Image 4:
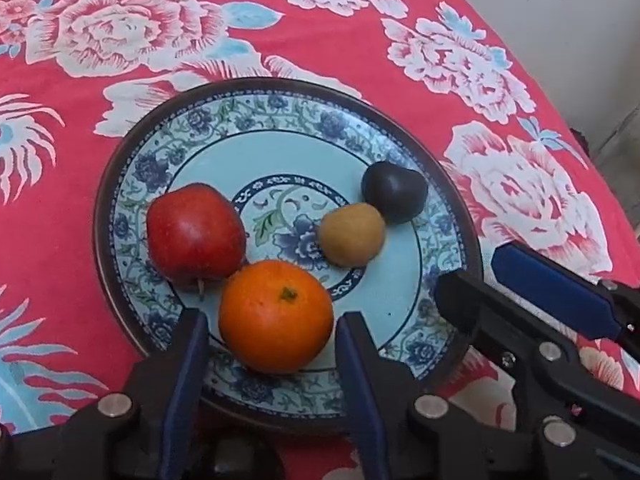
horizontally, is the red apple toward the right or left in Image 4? Left.
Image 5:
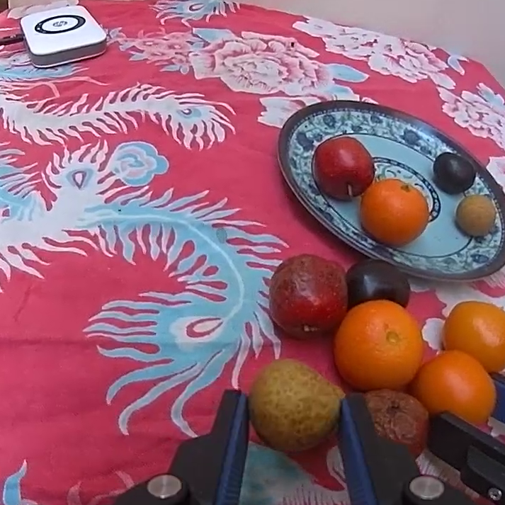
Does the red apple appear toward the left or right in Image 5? Right.
